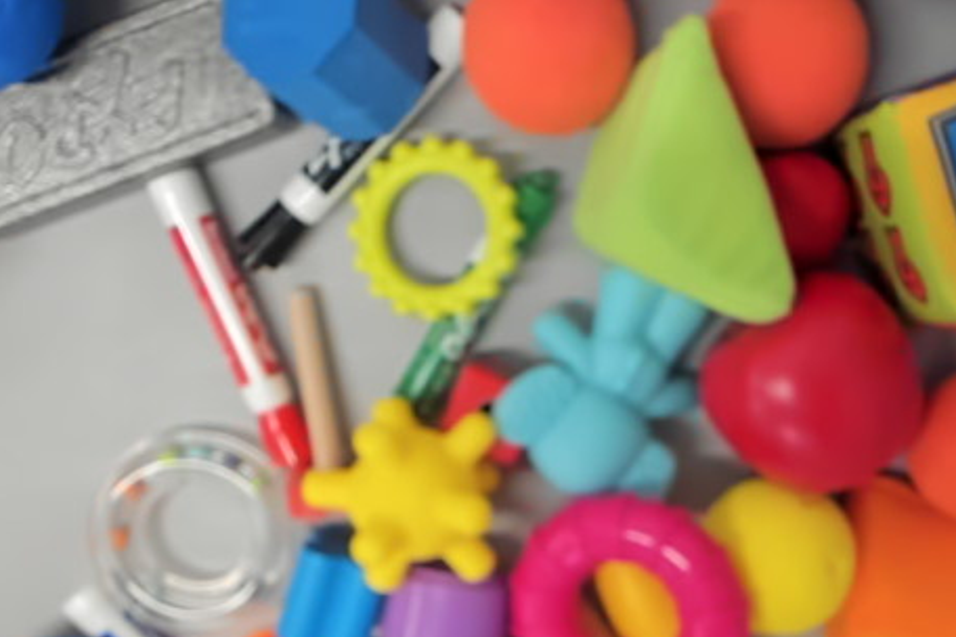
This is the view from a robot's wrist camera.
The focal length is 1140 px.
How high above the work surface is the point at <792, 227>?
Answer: 3.7 centimeters.
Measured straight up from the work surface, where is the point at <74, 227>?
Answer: 0.0 centimeters.
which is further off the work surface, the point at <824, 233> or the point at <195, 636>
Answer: The point at <824, 233>.
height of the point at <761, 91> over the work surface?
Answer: 3.9 centimeters.
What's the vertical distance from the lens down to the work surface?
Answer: 42.2 centimeters.
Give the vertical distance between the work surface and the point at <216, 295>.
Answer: 1.5 centimeters.
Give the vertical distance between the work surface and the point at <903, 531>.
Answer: 1.9 centimeters.
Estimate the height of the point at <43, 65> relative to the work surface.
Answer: 2.8 centimeters.
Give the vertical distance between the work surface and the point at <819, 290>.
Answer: 4.7 centimeters.
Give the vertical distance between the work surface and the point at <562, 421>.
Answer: 3.2 centimeters.
